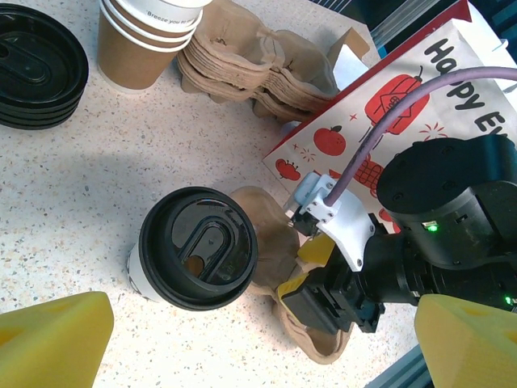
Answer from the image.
Q: To move the cup closer to the middle of the picture, which way would it have to go, left or right?
a) left b) right
A: b
Q: Panning which way, right or left, would carry the bag @ (469, 109) out of view before it ever reaches the centre?
a) left b) right
A: a
Q: Suppose a robot drags the cup a little to the left. Relative to the image, is that toward the centre or away from the centre?
a) away from the centre b) toward the centre
A: a
Q: Between the bag @ (469, 109) and the image centre, which has the larger pixel x-coordinate, the centre or the object?
a) the object b) the centre
A: a
Q: If the black lid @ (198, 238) is the target, is a leftward correction in the camera view the wrong move?
a) no b) yes
A: a
Q: If the image is read out row by row starting from the top, is the black lid reached after the cup?
a) no b) yes
A: b
